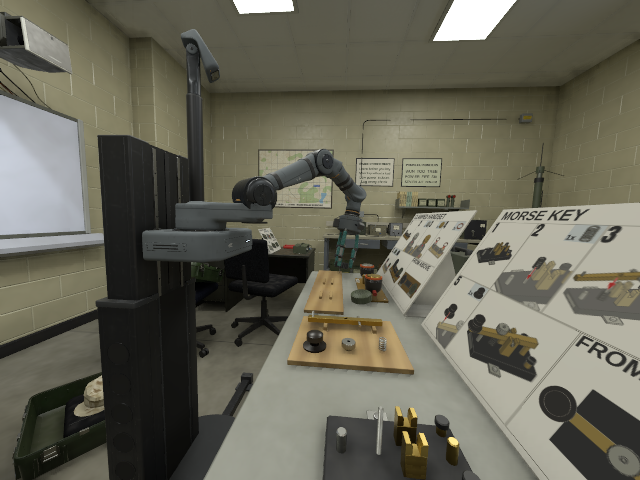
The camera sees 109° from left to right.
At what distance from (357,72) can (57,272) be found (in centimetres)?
399.3

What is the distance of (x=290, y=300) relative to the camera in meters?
3.057

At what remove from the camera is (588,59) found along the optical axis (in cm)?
280.2

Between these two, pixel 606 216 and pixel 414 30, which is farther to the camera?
pixel 414 30

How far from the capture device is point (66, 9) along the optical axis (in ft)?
6.704

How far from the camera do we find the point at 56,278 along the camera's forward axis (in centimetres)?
203.7

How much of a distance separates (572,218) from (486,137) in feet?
13.539

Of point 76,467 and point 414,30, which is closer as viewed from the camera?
point 76,467

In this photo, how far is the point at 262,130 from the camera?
148.46 inches

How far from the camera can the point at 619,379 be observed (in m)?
0.202

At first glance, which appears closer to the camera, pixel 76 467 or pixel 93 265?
pixel 76 467

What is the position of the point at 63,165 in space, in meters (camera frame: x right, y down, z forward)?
(-2.248, -0.653, 2.026)

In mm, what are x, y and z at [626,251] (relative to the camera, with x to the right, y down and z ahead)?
(330, 12, 249)

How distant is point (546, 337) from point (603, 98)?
4433 mm

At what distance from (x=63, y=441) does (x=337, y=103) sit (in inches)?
166.62

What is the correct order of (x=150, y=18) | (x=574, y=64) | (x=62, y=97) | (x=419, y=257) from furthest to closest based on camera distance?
(x=574, y=64) > (x=150, y=18) > (x=62, y=97) > (x=419, y=257)

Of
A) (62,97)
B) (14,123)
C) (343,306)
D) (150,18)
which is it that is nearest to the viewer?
(343,306)

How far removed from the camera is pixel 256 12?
2.242 metres

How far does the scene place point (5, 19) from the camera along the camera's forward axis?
53.12 inches

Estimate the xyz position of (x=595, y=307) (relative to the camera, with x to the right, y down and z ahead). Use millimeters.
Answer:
(293, 72, 246)

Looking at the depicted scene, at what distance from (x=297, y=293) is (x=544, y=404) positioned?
321.2 centimetres

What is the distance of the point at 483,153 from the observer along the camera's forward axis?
3523 millimetres

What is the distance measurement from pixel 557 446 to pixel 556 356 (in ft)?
0.277
